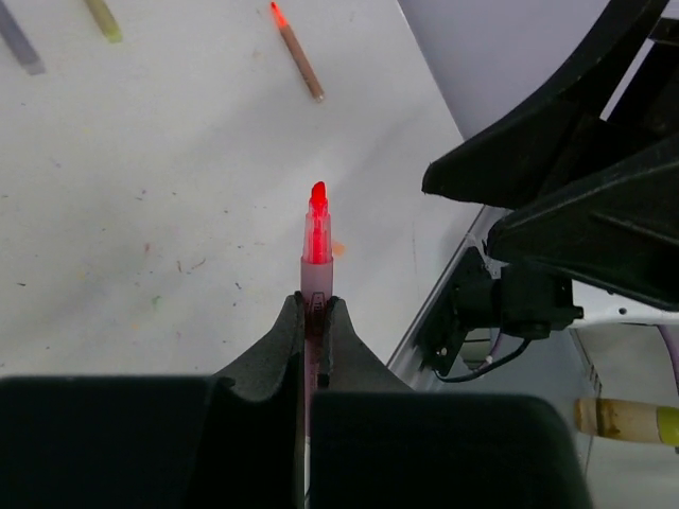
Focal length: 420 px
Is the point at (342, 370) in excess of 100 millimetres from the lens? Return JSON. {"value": false}
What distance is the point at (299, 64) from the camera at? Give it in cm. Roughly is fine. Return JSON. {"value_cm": 43}
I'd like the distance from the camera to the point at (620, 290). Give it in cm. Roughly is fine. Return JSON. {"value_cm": 15}
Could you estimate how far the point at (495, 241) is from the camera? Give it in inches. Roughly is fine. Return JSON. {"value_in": 5}
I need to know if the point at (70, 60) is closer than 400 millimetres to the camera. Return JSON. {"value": true}
